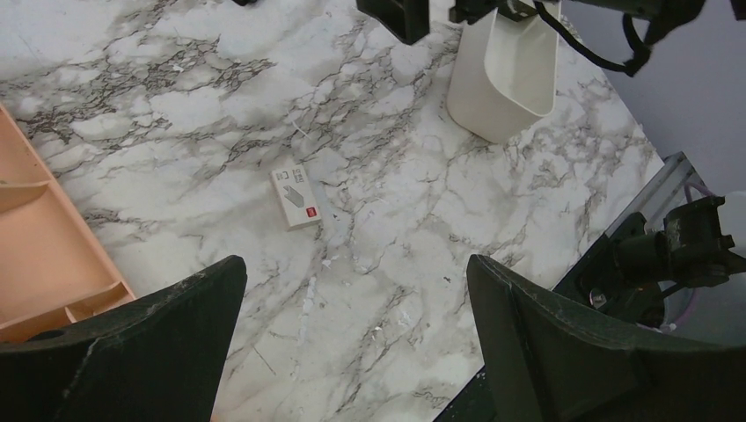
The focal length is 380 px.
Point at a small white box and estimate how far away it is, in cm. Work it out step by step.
Position in the image: (288, 178)
Opposite edges: (286, 168), (306, 226)
Size in the image = √((306 - 286)² + (226 - 168)²) = 61 px
True size ≈ 5.6 cm
Depth = focal length · true size / size in the image = 380 · 5.6 / 61 = 34.9 cm
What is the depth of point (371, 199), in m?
0.389
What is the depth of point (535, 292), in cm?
10.2
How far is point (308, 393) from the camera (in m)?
0.310
